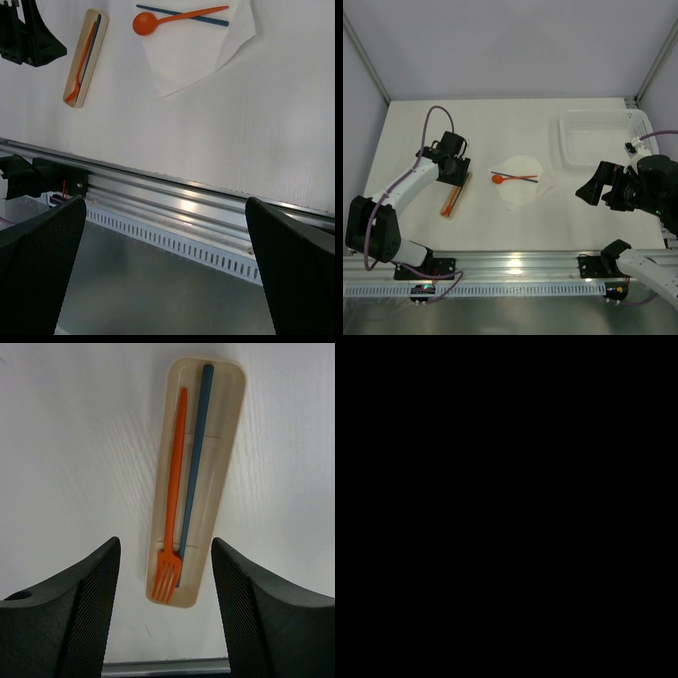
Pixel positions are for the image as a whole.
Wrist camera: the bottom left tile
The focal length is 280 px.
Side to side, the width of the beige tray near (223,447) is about 5.2 cm.
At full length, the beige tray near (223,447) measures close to 20.9 cm.
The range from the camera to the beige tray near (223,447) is 19.8 cm.
